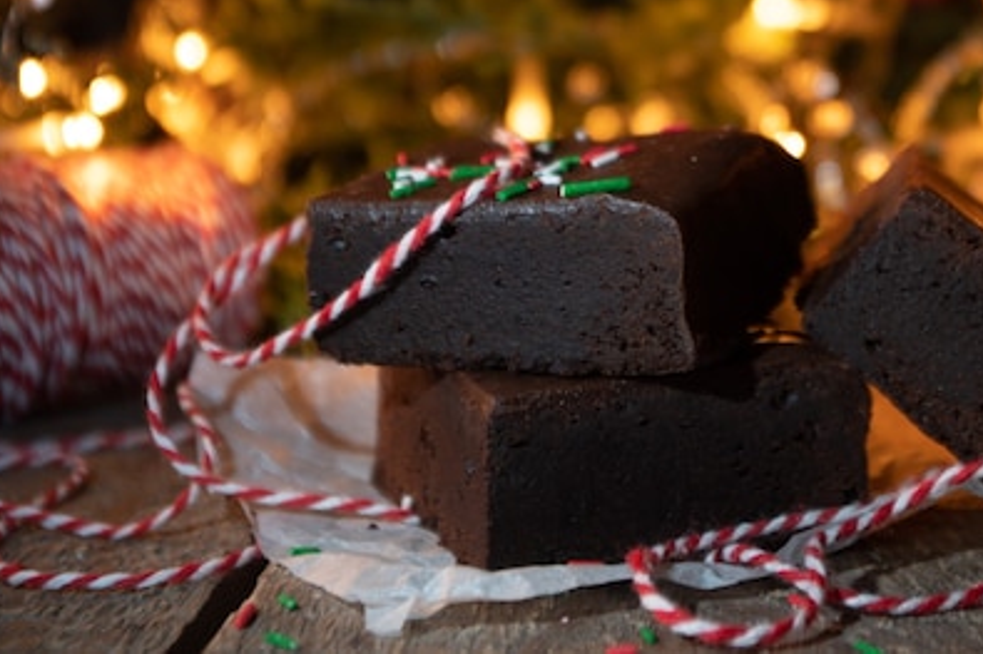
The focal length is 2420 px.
1. Tell me the distance from the camera to the white parchment paper at pixel 339,461. (Unit: cm)
30.5 centimeters
2. Camera distance of the spot at pixel 103,491? (Unit: cm)
30.3 centimeters
3. If you stretched a string from the white parchment paper at pixel 339,461 straight to the spot at pixel 237,55, how long would it be? (Unit: cm)
15.4 centimeters
4. Guess how far the spot at pixel 327,404 is from the lens. (Unit: cm)
31.9 centimeters
5. I'd like the distance from the camera to the spot at pixel 237,55. (Unit: cm)
44.2 centimeters
6. How far apart are the spot at pixel 327,404 and the spot at pixel 827,336 in real space, point to point? (Unit: cm)
8.0 centimeters
7. How far is the spot at pixel 827,336 from where the picture was taken? (Unit: cm)
27.3 centimeters
